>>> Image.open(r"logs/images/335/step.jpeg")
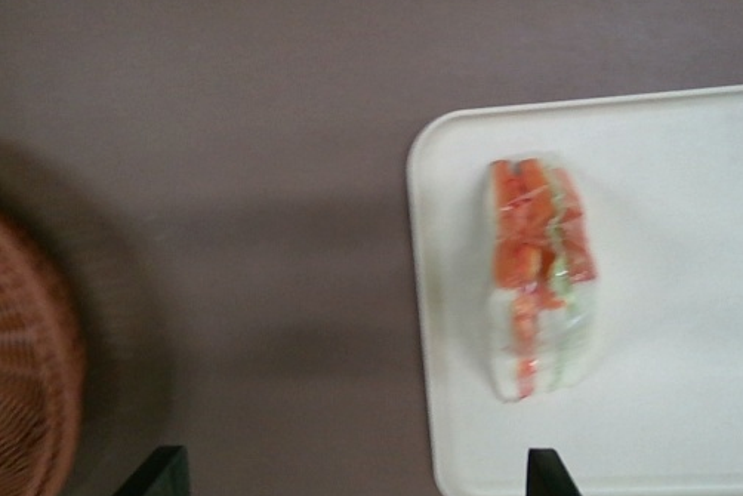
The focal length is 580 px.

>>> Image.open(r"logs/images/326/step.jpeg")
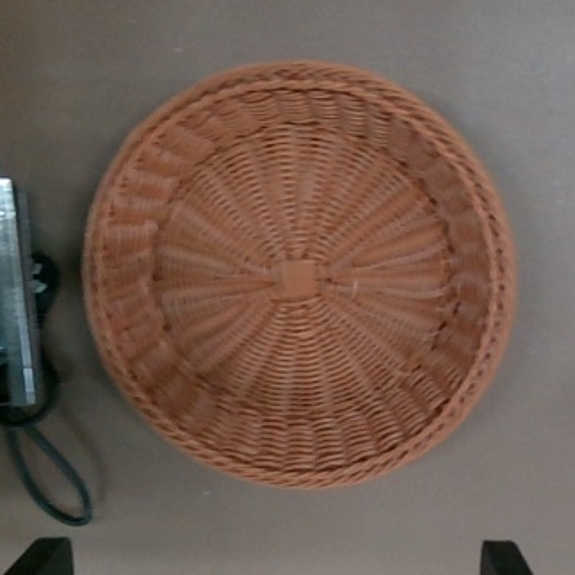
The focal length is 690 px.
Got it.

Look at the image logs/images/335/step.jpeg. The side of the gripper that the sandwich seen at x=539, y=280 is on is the right.
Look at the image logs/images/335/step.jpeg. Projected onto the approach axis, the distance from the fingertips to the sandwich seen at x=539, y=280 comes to 0.17 m.
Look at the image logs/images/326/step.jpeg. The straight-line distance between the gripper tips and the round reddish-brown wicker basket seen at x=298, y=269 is 0.35 m.
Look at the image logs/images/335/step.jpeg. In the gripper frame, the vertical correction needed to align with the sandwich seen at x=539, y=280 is 0.02 m up.
